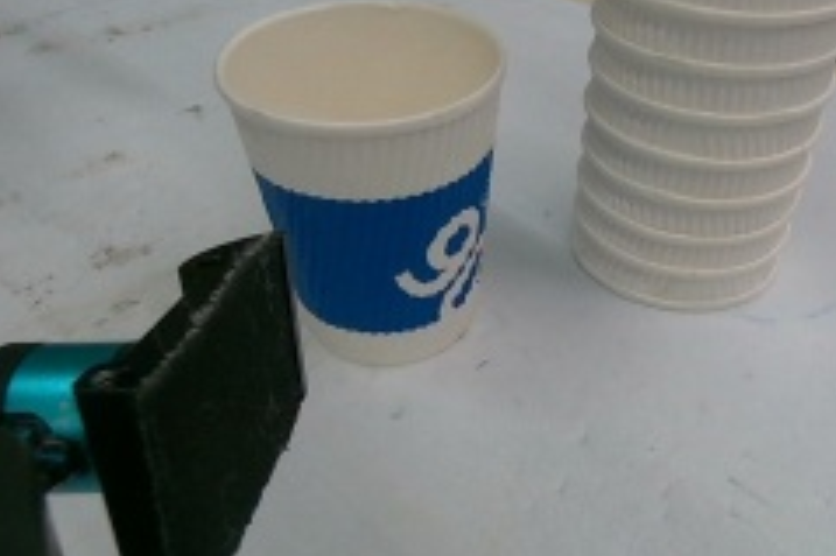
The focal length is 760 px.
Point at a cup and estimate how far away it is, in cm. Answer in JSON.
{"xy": [376, 176], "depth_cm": 19.1}
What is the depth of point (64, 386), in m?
0.08
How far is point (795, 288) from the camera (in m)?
0.28
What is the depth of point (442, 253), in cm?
22.0
